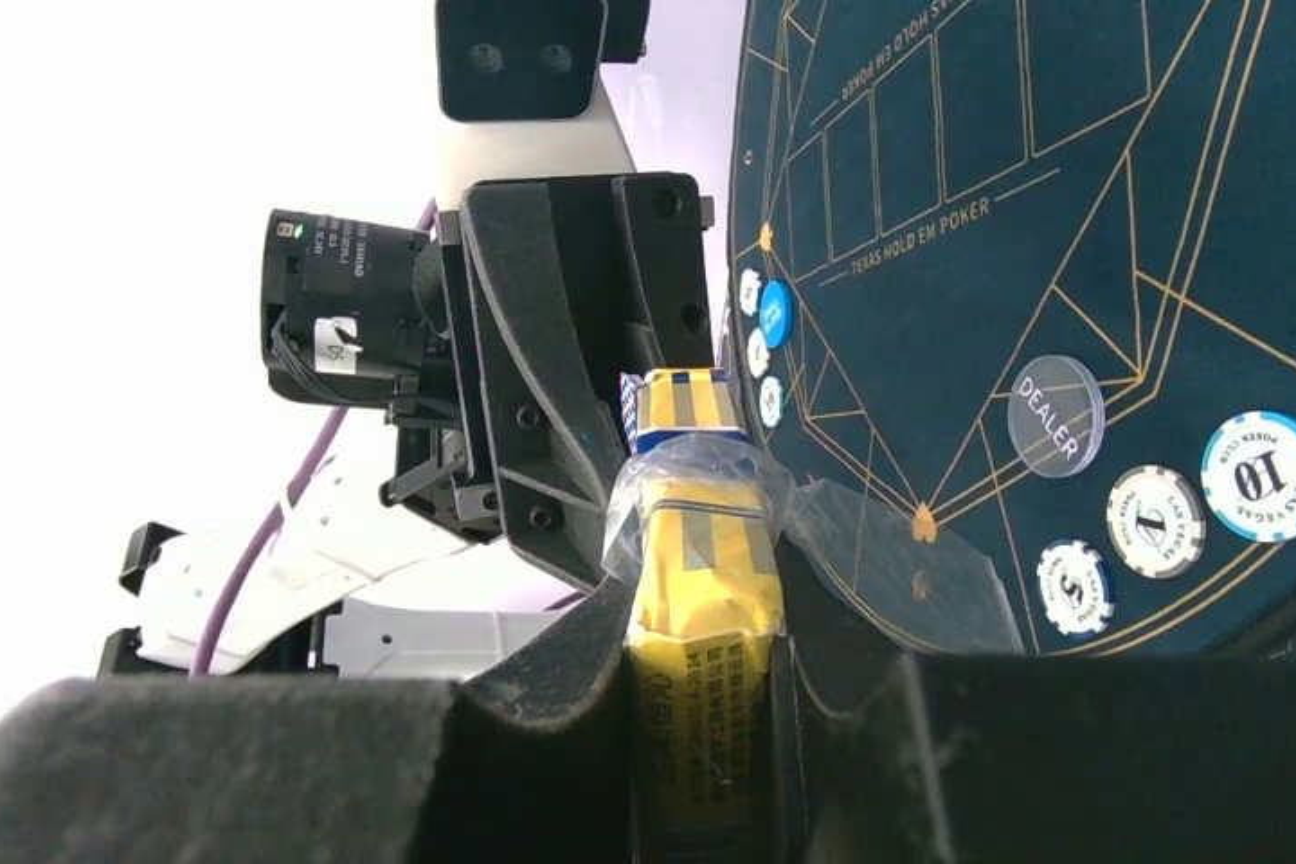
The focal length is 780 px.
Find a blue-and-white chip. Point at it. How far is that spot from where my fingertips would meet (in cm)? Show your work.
Where the fingertips would meet: at (715, 540), depth ≈ 14.9 cm
Blue-and-white chip: at (1266, 476), depth ≈ 23.5 cm
Ahead = object depth − fingertip depth = 23.5 − 14.9 = 8.6 cm
Right of the fingertips ≈ 16.7 cm
Down from the fingertips ≈ -0.8 cm
Total distance = √(ahead² + right² + down²) = √(8.6² + 16.7² + (-0.8)²) = 18.8 cm
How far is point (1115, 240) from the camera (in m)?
0.291
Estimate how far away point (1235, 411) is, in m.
0.247
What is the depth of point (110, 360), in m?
0.687
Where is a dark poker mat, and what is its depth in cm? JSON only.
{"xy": [1113, 216], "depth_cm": 29.1}
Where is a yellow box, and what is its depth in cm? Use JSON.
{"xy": [699, 702], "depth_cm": 8.8}
